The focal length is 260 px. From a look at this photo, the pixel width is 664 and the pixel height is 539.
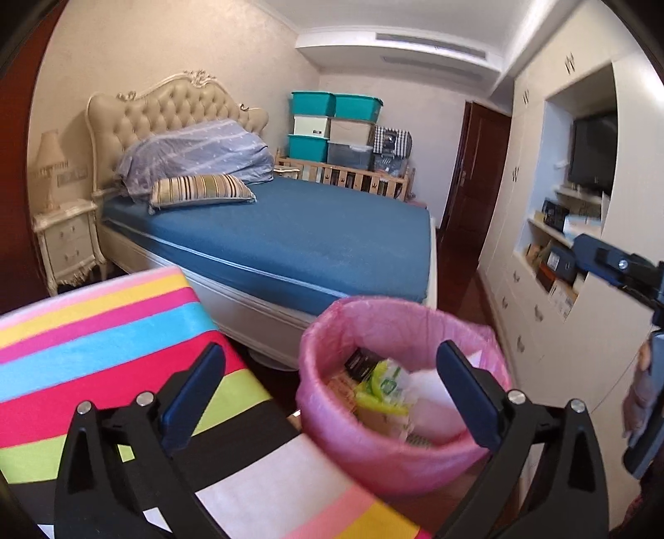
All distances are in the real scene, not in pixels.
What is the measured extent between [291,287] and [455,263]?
8.274 feet

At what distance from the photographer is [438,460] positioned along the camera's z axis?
15.1cm

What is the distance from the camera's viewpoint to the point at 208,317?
0.288m

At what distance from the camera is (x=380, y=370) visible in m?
0.279

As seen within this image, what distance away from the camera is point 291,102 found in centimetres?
301.7

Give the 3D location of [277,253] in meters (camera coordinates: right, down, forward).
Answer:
(-0.170, -0.064, 0.804)

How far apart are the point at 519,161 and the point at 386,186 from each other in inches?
64.10

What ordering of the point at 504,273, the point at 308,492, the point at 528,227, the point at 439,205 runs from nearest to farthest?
the point at 308,492 < the point at 528,227 < the point at 504,273 < the point at 439,205

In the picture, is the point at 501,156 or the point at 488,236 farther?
the point at 501,156

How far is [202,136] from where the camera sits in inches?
56.65

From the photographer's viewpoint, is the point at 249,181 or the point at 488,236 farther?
the point at 488,236

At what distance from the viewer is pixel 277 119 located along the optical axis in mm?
2886

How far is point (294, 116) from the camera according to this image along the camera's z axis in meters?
2.984

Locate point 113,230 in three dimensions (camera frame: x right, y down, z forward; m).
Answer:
(-1.375, -0.272, 1.166)

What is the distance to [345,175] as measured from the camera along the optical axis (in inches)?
119.82

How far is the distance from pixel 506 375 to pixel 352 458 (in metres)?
0.197

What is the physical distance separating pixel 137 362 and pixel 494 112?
415.3 centimetres
